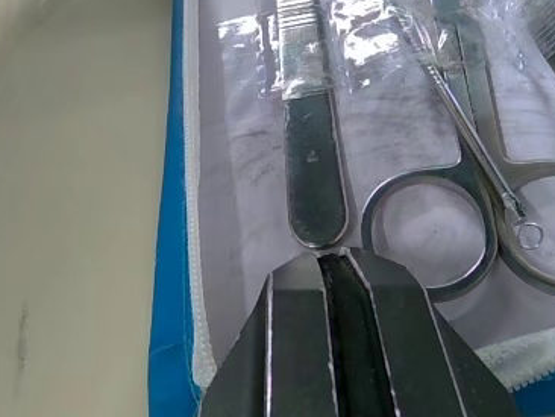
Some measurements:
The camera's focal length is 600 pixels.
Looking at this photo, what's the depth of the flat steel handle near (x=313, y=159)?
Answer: around 4.8 inches
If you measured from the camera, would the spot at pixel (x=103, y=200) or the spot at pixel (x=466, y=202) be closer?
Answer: the spot at pixel (x=466, y=202)
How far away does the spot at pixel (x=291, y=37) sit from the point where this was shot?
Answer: around 6.0 inches
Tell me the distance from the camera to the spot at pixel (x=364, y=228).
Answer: around 4.5 inches
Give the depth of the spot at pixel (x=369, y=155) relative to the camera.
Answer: around 4.8 inches
